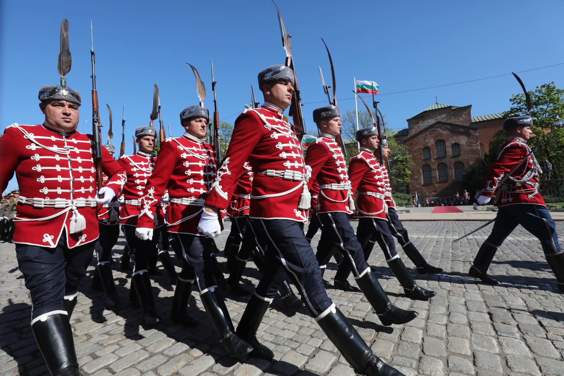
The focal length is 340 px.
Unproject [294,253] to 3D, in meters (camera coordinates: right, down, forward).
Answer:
(0.08, 0.45, 2.33)

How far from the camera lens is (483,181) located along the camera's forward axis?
4022 centimetres

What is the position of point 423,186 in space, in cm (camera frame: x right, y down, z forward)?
(1977, -23, 4688)

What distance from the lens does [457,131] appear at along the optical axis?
45.7m

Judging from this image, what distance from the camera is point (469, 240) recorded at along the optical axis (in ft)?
27.1

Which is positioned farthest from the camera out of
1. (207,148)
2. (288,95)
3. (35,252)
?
(207,148)

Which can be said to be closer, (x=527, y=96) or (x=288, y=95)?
(x=288, y=95)

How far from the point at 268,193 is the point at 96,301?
315cm

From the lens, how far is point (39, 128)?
2.51 meters

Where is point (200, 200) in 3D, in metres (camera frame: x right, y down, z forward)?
(-0.75, 0.12, 3.10)

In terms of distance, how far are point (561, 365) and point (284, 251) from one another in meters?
2.10

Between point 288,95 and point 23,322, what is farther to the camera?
point 23,322

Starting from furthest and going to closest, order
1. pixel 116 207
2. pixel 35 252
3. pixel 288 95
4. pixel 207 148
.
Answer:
1. pixel 116 207
2. pixel 207 148
3. pixel 288 95
4. pixel 35 252

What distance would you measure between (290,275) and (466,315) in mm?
2086

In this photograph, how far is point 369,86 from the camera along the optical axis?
14609mm

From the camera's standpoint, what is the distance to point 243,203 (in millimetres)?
4840

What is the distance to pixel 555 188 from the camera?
2380cm

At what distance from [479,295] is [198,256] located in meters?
3.26

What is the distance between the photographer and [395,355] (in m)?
2.56

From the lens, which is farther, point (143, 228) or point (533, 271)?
point (533, 271)

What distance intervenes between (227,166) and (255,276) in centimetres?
331

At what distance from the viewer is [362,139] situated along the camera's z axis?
15.8 feet

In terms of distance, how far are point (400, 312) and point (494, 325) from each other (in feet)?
3.01
